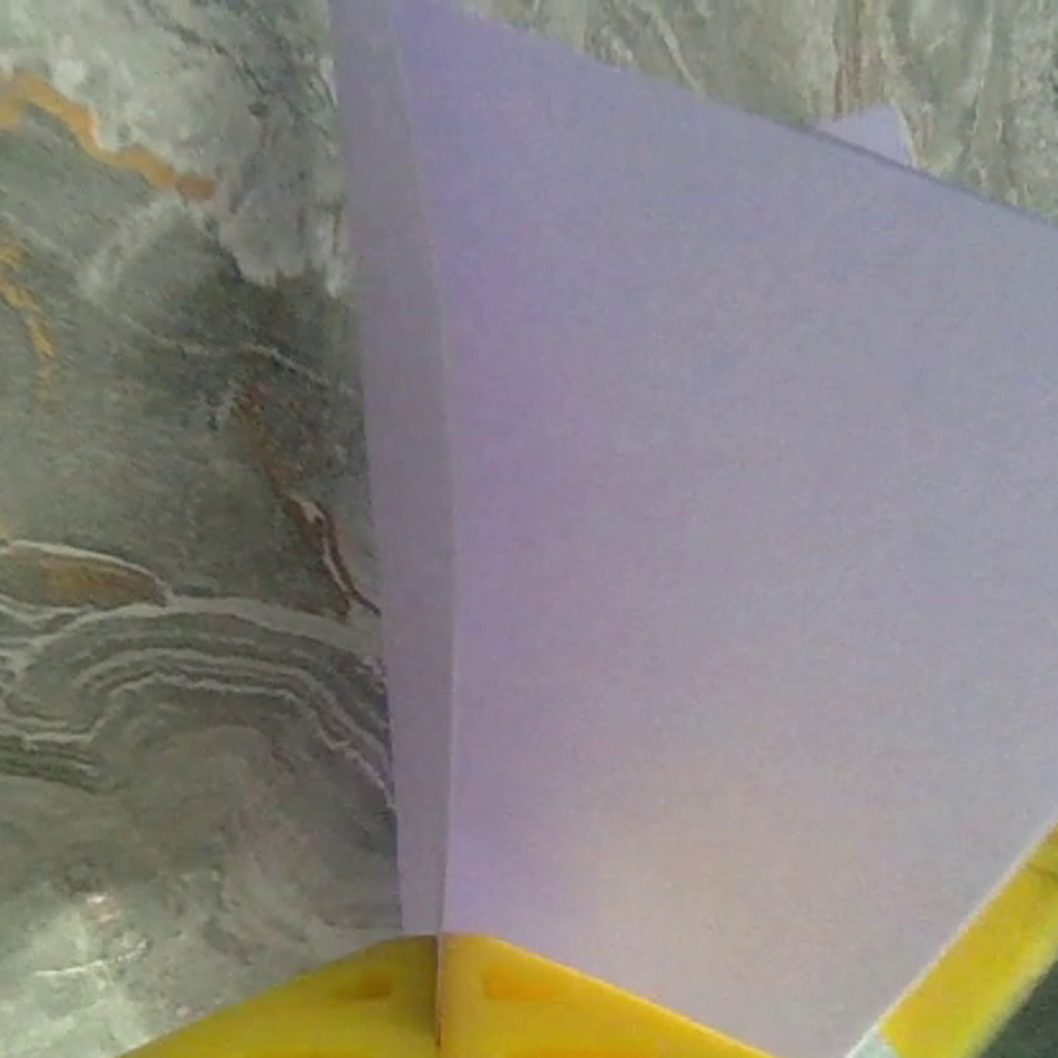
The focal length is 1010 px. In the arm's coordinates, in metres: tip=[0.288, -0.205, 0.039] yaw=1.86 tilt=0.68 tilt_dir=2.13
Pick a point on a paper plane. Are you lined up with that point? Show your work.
Paper plane: pixel (739, 590)
Where the gripper would land if it went straight down: (288, 878)
Error right in the picture ≈ 0.031 m
Error up in the picture ≈ 0.035 m
Picture right, in the arm's axes = (cos(yaw), sin(yaw)) = (cos(1.86), sin(1.86)) = (-0.285, 0.958)
Picture up, in the arm's axes = (-sin(yaw), cos(yaw)) = (-0.958, -0.285)
Move = error right × picture right + error up × picture up = 0.031 × (-0.285, 0.958) + 0.035 × (-0.958, -0.285) = (-0.042, 0.020) m
Goal = tip + move = (0.288, -0.205) + (-0.042, 0.020) = (0.246, -0.185) m
Distance to move = √((-0.042)² + 0.020²) = 0.047 m
Lined up (within 0.02 m)? 0.047 ≥ 0.02, so no
